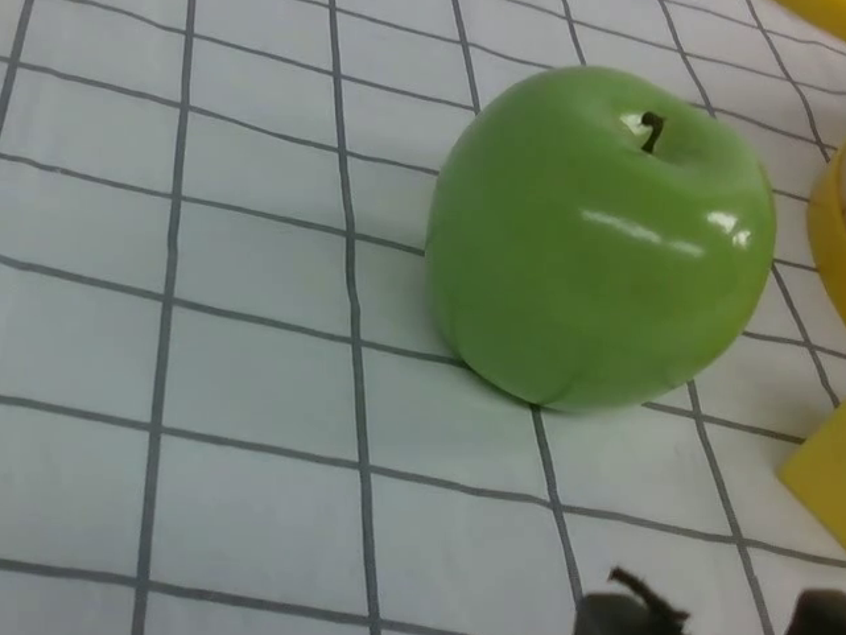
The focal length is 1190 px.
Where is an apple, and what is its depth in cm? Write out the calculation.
Pixel: (599, 227)
Endpoints: (444, 165), (743, 325)
Size in the image = sqrt((743 - 444)^2 + (325 - 165)^2) = 339 px
Real size: about 7.6 cm
Distance = focal length * real size / size in the image = 1190 * 7.6 / 339 = 26.7 cm
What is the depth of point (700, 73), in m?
0.456
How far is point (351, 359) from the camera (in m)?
0.289
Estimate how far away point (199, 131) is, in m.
0.334
